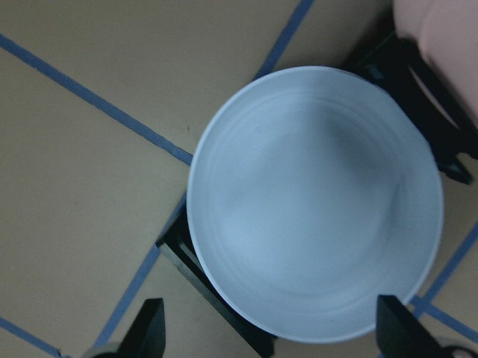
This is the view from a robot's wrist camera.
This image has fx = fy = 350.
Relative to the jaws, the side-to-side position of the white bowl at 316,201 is 0.05m to the right.
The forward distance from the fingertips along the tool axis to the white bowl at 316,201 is 0.14m.
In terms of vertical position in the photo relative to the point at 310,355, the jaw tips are further up.
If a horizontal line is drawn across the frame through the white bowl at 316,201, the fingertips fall below it.
